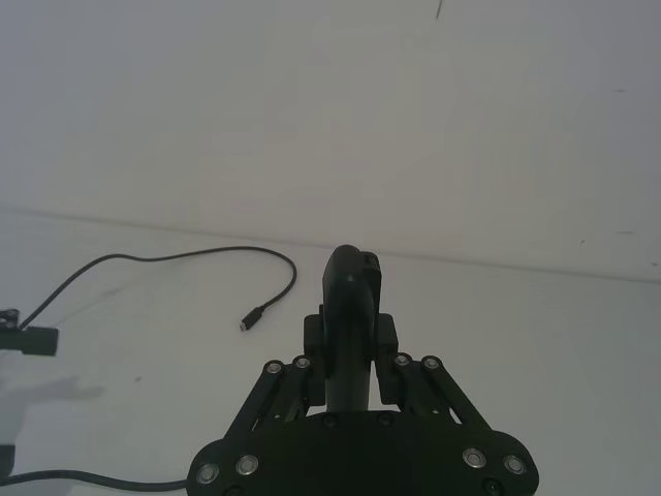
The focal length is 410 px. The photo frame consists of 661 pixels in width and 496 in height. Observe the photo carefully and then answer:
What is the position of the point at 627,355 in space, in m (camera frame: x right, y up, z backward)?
(0.307, -0.112, -0.418)

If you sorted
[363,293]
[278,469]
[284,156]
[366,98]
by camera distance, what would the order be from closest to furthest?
[278,469]
[363,293]
[366,98]
[284,156]

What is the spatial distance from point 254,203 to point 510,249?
386mm

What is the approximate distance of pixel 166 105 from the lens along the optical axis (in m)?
0.58

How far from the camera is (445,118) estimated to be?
0.51 metres

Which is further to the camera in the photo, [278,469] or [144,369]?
[144,369]

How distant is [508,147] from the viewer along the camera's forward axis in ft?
1.67

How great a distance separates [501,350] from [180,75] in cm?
53.8

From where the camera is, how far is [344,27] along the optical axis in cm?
48.4

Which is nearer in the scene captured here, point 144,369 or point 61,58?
point 144,369

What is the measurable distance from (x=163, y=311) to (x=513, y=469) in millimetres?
443

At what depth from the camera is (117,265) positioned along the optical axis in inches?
22.07

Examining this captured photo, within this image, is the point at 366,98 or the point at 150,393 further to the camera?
the point at 366,98

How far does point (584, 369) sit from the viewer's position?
1.309 ft

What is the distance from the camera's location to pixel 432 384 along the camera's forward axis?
139 millimetres

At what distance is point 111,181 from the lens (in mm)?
675

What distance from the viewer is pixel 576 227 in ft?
1.79

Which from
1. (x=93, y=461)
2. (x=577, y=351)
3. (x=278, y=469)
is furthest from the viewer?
(x=577, y=351)

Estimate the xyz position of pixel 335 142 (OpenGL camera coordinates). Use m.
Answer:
(0.004, 0.145, -0.555)

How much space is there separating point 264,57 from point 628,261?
22.18 inches

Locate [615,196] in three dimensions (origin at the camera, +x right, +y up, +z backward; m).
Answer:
(0.363, 0.066, -0.516)

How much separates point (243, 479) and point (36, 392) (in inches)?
14.42

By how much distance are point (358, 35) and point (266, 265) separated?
0.32 metres
